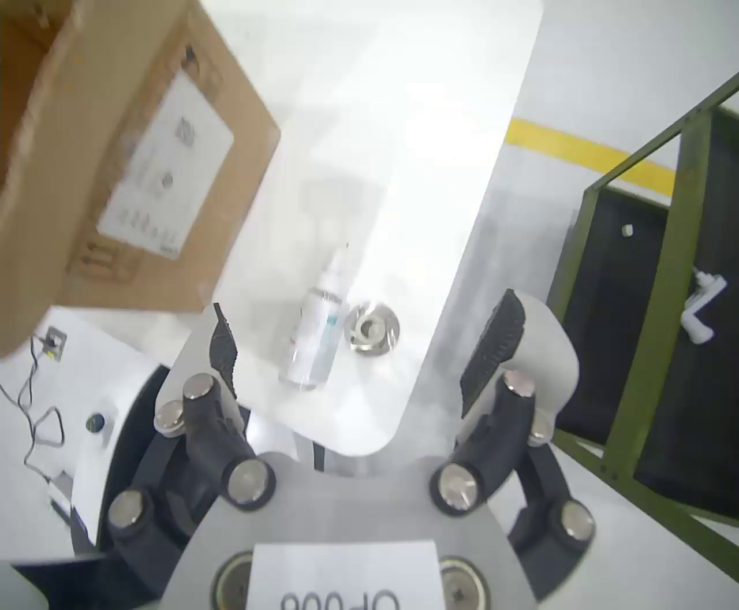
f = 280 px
The spot at pixel (511,286) or the spot at pixel (164,235), which one's closer?
=> spot at pixel (164,235)
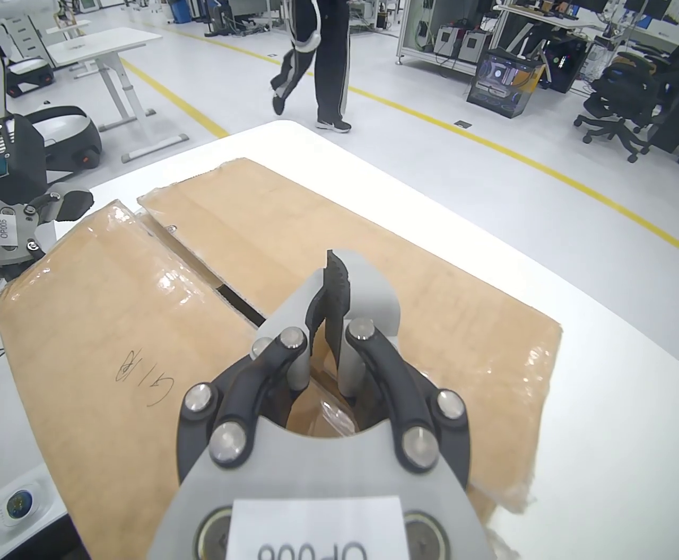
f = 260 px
The spot at pixel (266,110) or the spot at pixel (598,288), which one's closer?
=> spot at pixel (598,288)
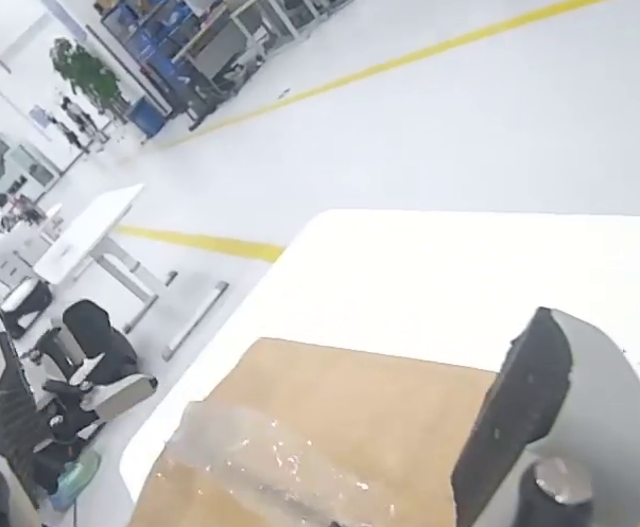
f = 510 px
The spot at pixel (54,89) or the spot at pixel (561,121), which one's closer?
=> spot at pixel (561,121)
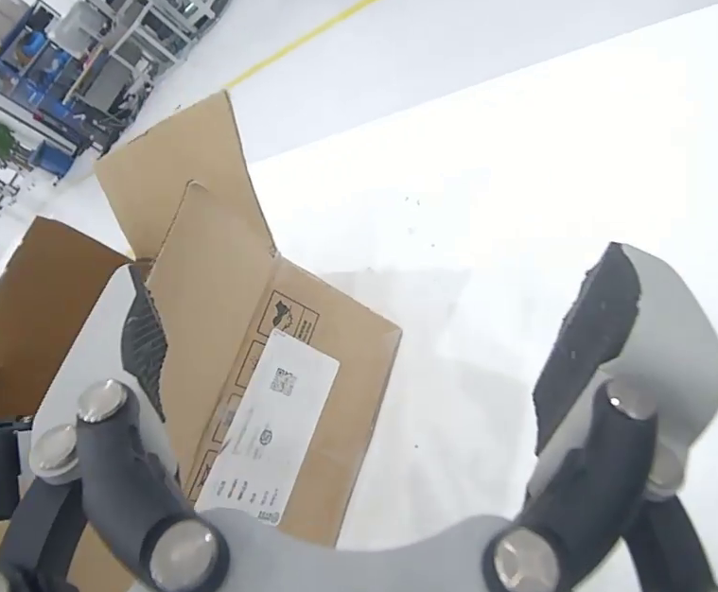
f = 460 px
The spot at pixel (468,147) or the spot at pixel (558,186), which one's closer?
=> spot at pixel (558,186)
